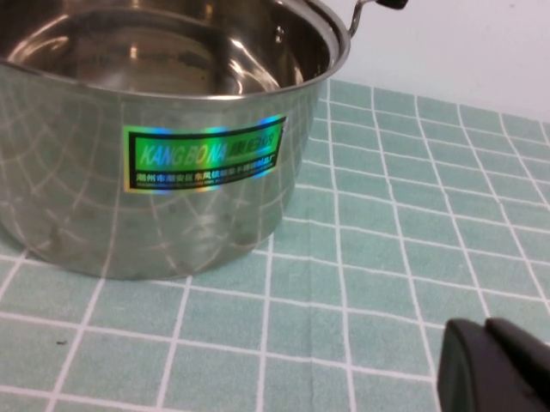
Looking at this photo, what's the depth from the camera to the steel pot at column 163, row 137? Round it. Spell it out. twenty-four centimetres
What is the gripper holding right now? Nothing visible
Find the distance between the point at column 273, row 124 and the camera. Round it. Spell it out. twenty-seven centimetres
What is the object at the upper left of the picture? A shiny metal pot
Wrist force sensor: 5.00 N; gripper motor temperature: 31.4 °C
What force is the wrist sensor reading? 5.00 N
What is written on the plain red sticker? The sticker isn't red; it is a shiny green and black label.
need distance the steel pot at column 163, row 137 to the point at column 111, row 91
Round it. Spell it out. three centimetres
